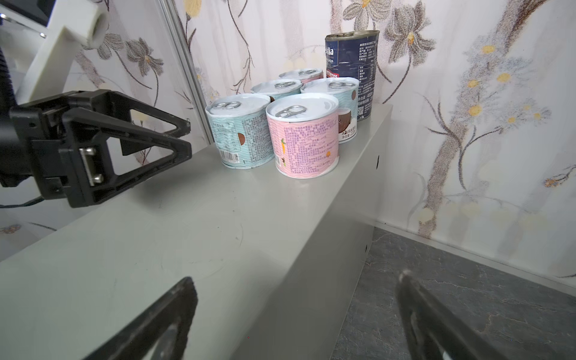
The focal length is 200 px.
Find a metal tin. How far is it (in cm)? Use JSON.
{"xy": [302, 116], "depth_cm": 19.1}
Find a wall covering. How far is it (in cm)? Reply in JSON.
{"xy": [477, 75], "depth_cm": 37.3}
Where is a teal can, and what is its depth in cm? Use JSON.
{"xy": [280, 88], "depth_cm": 29.1}
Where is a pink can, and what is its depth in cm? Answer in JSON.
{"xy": [309, 73], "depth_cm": 35.1}
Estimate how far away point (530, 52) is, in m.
0.326
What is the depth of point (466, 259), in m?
0.492
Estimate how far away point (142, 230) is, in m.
0.178
